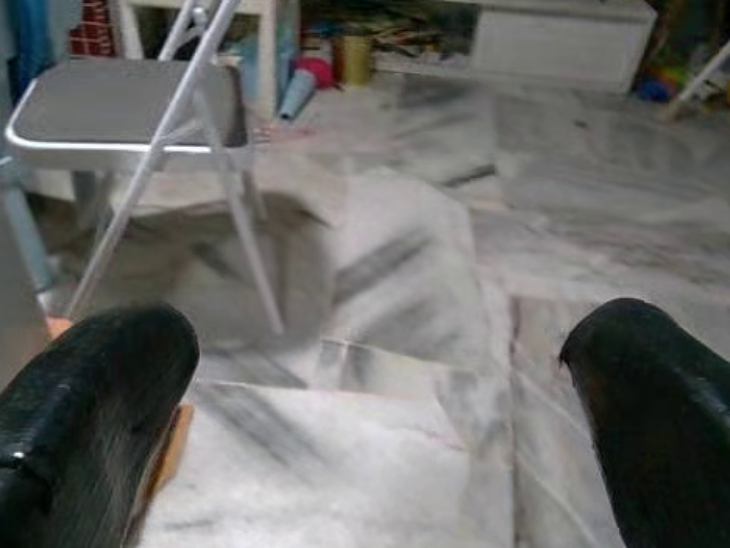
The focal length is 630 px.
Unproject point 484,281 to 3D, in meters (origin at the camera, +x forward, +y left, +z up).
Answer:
(1.359, -0.249, -0.017)

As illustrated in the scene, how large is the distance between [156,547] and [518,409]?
0.615 meters

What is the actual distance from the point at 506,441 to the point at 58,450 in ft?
3.409

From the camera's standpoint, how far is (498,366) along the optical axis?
3.816 ft

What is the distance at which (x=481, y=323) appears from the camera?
1.252m

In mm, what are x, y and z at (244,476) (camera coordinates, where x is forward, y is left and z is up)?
(936, 182, -306)

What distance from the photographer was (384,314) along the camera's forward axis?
49.09 inches

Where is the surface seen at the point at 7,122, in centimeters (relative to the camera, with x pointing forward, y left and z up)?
(107.5, 62.6, 26.5)

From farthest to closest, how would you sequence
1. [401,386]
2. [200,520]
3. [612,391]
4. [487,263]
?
[487,263] > [401,386] > [200,520] > [612,391]

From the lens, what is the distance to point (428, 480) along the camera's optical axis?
96.4cm

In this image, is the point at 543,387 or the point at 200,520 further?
the point at 543,387

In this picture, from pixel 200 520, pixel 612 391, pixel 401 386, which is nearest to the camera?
pixel 612 391

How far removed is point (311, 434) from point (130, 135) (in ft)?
1.768

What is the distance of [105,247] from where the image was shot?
967 millimetres

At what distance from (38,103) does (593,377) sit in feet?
3.580

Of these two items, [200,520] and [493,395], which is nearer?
[200,520]

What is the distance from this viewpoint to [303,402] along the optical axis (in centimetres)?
105.4

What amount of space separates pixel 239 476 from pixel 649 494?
0.926 meters

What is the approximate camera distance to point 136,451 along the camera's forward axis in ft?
0.266

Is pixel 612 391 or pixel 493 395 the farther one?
pixel 493 395

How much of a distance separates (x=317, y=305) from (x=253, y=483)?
0.414 m

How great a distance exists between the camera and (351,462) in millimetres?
971

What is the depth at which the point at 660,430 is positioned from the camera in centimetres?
7.9
